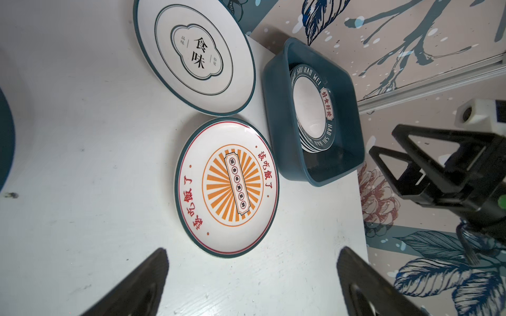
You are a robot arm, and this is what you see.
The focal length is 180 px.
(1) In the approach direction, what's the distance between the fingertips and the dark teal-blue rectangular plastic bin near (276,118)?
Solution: ~24.1 cm.
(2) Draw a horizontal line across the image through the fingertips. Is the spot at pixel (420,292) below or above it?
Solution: Below.
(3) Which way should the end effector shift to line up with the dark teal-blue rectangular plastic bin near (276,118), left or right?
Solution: Right.
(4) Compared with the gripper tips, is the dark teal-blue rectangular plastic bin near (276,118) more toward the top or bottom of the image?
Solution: Top.
